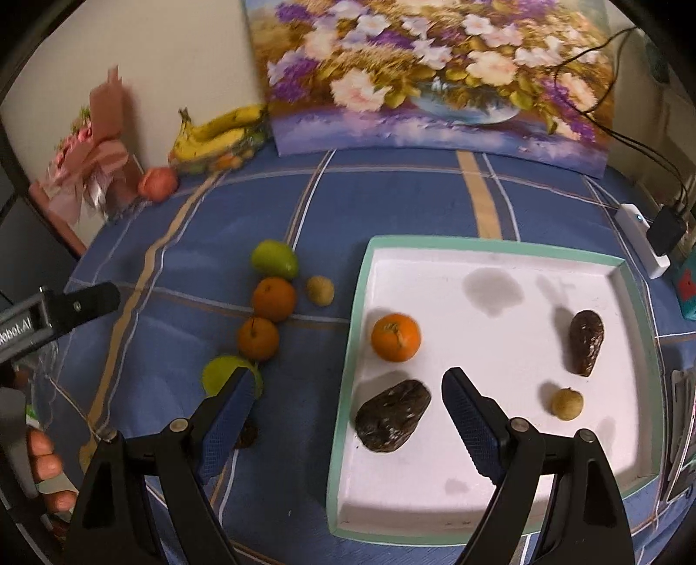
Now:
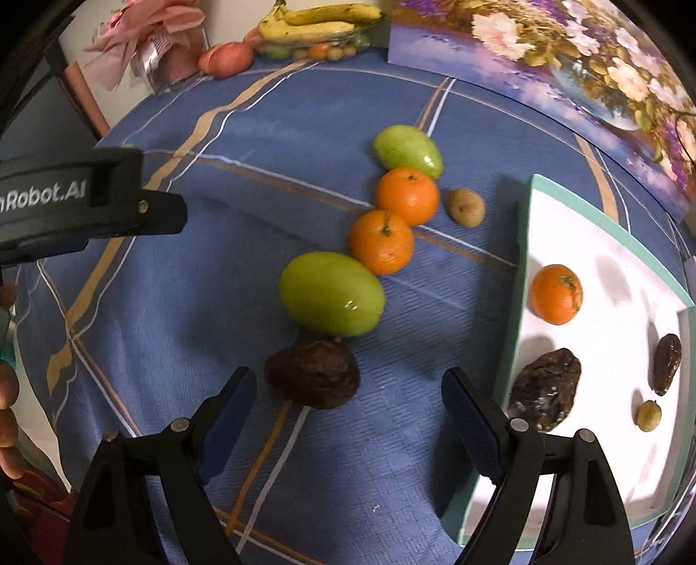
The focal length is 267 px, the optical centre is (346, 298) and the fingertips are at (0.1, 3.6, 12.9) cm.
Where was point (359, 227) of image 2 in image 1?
[240, 333]
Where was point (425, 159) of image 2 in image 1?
[282, 265]
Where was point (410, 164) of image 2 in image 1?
[274, 272]
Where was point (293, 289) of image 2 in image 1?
[206, 383]
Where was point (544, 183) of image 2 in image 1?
[381, 241]
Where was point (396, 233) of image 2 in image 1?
[261, 333]
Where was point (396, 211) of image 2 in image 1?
[262, 316]
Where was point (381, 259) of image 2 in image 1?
[255, 352]
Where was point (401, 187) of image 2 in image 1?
[263, 298]
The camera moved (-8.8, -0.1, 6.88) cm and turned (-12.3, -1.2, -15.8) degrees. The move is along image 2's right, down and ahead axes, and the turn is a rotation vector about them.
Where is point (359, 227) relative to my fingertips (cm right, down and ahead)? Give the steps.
Match in image 1: (240, 333)
Lens distortion: too large to triangulate
Depth by eye ≈ 13.6 cm
Right of the camera = (x − centre x) × depth / focal length = (359 − 346) × 13.6 / 267 = 0.7 cm
Down from the camera = (y − centre y) × depth / focal length = (227 − 298) × 13.6 / 267 = -3.6 cm
Offset = (right, down, depth) − fingertips = (0.7, -3.6, 13.6) − (0.1, 3.6, 12.9) = (0.6, -7.2, 0.7) cm
Would closing now pinch that exact spot? no
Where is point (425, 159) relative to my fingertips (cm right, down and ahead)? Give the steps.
Match in image 1: (282, 265)
Lens distortion: too large to triangulate
Depth by eye ≈ 15.2 cm
Right of the camera ≈ 5.1 cm
Down from the camera ≈ -9.1 cm
Offset = (right, down, depth) − fingertips = (5.1, -9.1, 15.2) − (0.1, 3.6, 12.9) = (5.0, -12.7, 2.3) cm
Would closing now pinch that exact spot? no
